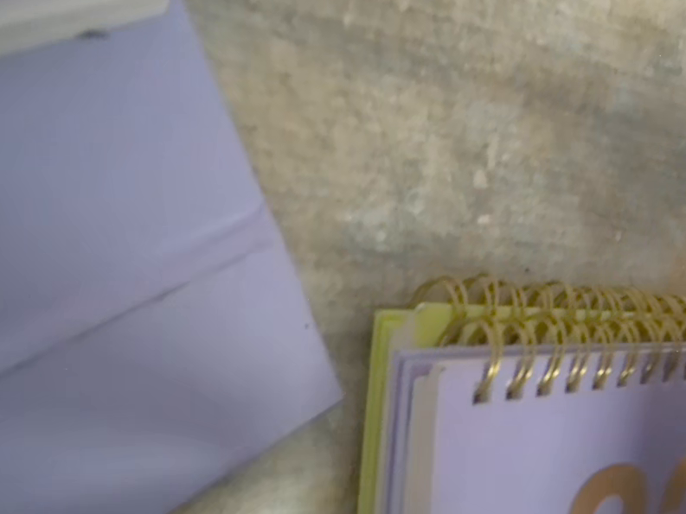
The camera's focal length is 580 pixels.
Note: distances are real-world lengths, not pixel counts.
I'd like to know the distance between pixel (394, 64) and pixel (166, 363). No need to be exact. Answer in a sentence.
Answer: The real-world distance between pixel (394, 64) and pixel (166, 363) is approximately 72 millimetres.
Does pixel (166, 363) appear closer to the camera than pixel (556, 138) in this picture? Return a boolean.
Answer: true
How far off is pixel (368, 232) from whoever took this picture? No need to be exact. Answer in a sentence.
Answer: Measured from the camera, pixel (368, 232) is 124 millimetres away.
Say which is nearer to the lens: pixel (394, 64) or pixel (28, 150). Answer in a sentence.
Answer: Measured from the camera, the closer of pixel (394, 64) and pixel (28, 150) is pixel (28, 150).
